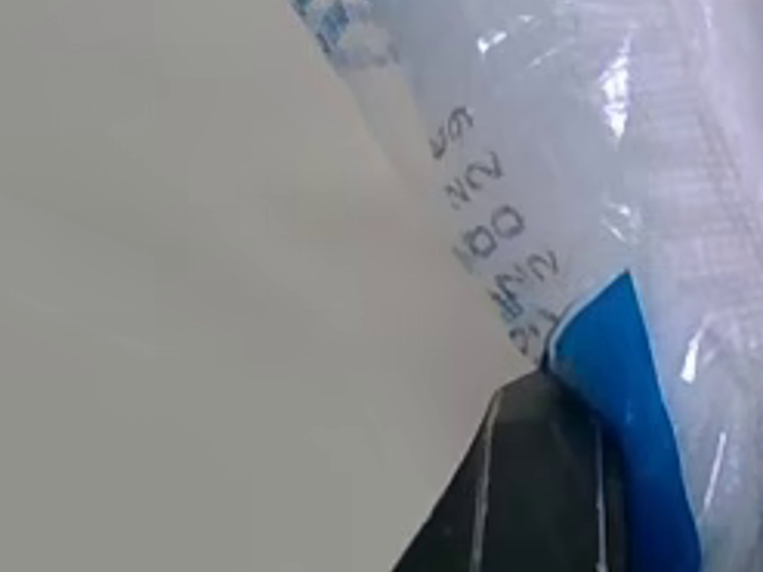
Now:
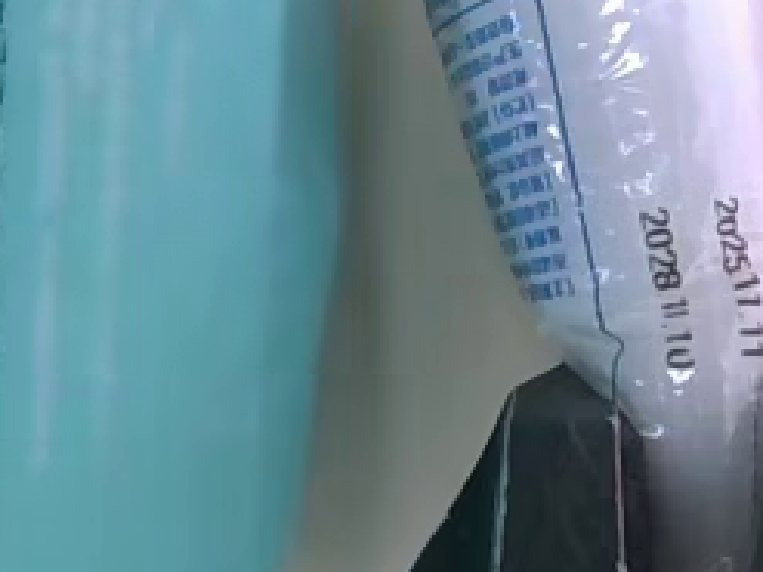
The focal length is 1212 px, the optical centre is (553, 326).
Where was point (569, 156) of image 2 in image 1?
moved
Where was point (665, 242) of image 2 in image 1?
moved
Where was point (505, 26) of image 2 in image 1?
moved
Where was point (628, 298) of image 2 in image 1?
moved
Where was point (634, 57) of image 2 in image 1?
moved
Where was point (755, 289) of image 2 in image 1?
moved
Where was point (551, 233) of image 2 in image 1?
moved
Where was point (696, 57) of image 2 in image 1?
moved
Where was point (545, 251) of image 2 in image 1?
moved
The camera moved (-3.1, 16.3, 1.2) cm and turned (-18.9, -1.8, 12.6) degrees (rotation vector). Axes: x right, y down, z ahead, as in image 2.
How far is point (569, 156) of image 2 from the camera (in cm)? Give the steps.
Same point in image 1: it moved, so can't triangulate
Depth ≈ 8.1 cm
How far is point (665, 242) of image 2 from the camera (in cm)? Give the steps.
Same point in image 1: it moved, so can't triangulate
Depth ≈ 7.9 cm
